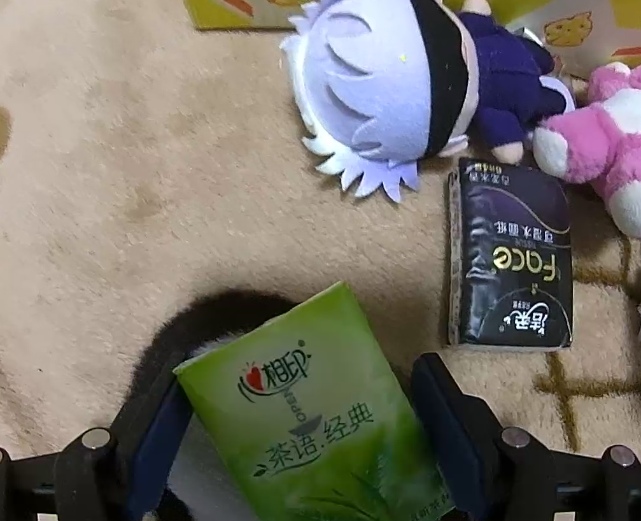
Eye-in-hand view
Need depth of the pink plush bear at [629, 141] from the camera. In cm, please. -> 10.7cm.
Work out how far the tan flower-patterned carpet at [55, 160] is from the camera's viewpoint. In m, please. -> 0.140m.
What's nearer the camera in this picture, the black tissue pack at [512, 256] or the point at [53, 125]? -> The black tissue pack at [512, 256].
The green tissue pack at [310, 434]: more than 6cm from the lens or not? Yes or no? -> Yes.
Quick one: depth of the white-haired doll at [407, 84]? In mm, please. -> 110mm.
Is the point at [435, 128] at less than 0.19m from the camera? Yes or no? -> Yes.
